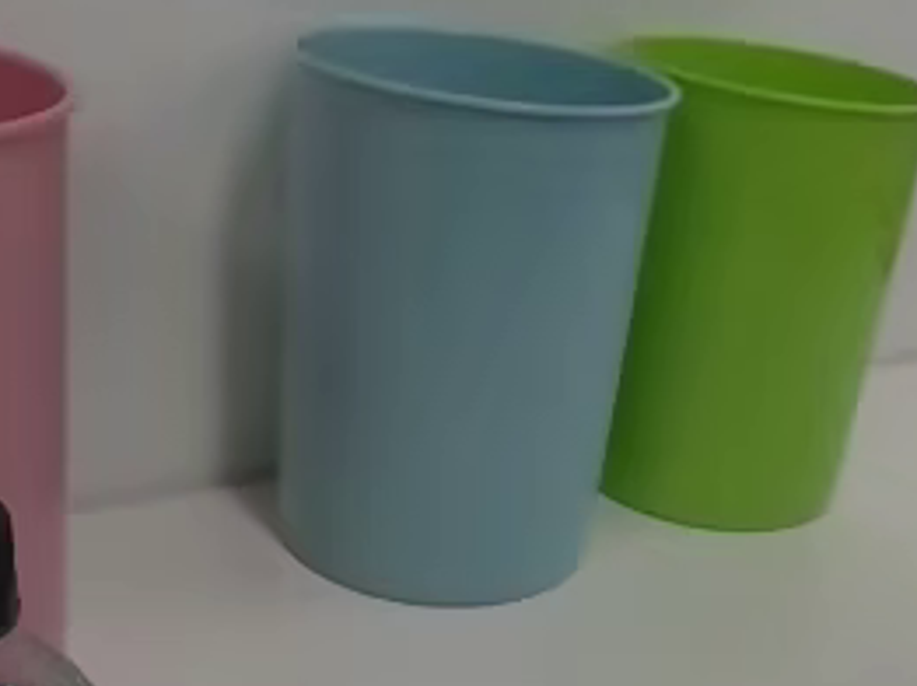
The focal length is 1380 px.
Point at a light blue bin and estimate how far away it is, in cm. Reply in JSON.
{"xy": [456, 260], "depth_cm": 53.1}
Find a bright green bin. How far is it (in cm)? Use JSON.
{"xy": [778, 215], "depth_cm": 62.4}
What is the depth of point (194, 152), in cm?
59.4
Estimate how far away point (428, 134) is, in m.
0.511
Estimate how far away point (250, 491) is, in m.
0.672
